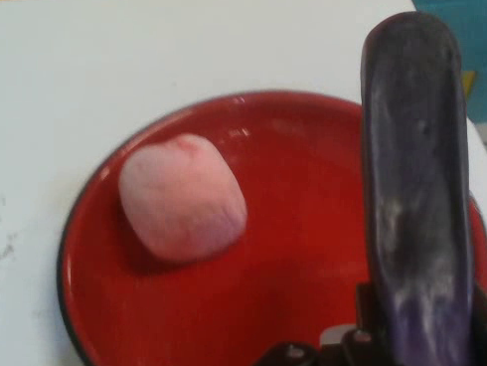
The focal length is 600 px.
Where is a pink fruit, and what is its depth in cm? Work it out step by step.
Position in the image: (182, 199)
Opposite edges: (156, 144), (207, 256)
Size in pixels = sqrt((207 - 156)^2 + (256 - 144)^2) = 123 px
Physical size ≈ 7.4 cm
Distance from the camera = focal length * physical size / size in pixels = 600 * 7.4 / 123 = 36.1 cm
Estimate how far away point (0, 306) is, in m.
0.344
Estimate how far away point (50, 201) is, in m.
0.388
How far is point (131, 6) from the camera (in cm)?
50.8
